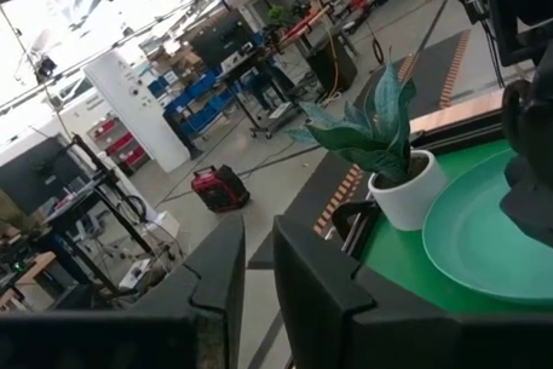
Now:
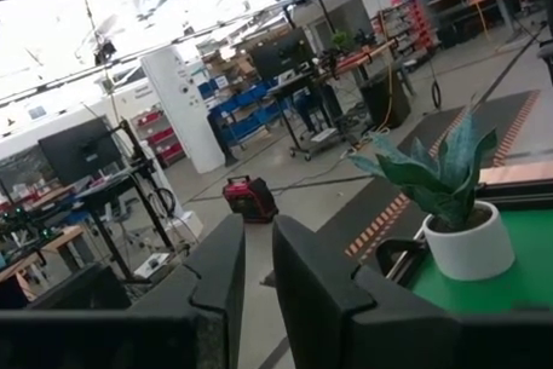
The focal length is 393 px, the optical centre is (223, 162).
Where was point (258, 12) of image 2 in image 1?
[193, 1]
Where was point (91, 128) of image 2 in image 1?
[43, 150]
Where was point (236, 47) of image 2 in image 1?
[179, 40]
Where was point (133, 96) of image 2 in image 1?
[85, 108]
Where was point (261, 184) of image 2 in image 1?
[228, 171]
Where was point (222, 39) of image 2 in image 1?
[163, 34]
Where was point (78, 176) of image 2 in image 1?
[40, 201]
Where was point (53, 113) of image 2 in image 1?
[5, 141]
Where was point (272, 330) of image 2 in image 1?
[264, 312]
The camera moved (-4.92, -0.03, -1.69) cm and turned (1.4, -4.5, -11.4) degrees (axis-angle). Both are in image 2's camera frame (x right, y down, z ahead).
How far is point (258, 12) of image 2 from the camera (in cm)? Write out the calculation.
Match in image 1: (193, 1)
Lens distortion: small
Without the rotation = (193, 1) rotated by (-1.4, 4.5, 11.4) degrees = (255, 12)
Shift in x = 255 - 258 = -3 px, too small to triangulate
Depth ≈ 547.4 cm
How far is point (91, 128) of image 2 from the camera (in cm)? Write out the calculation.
Match in image 1: (43, 150)
Lens distortion: small
Without the rotation = (43, 150) rotated by (-1.4, 4.5, 11.4) degrees = (84, 129)
Shift in x = 84 - 91 = -7 px, too small to triangulate
Depth ≈ 337.8 cm
